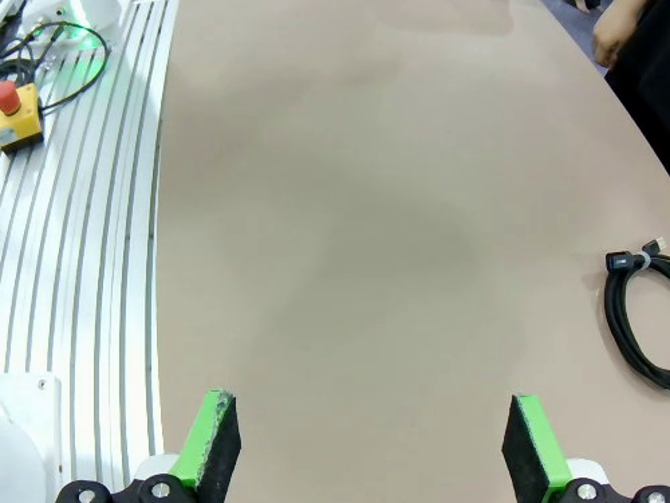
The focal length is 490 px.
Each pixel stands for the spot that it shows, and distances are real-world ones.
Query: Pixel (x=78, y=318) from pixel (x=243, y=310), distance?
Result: Approximately 10.2 inches.
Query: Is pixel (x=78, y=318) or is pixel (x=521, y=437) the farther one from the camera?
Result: Pixel (x=78, y=318) lies farther out.
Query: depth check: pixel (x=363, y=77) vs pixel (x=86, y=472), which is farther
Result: Pixel (x=363, y=77) is deeper.
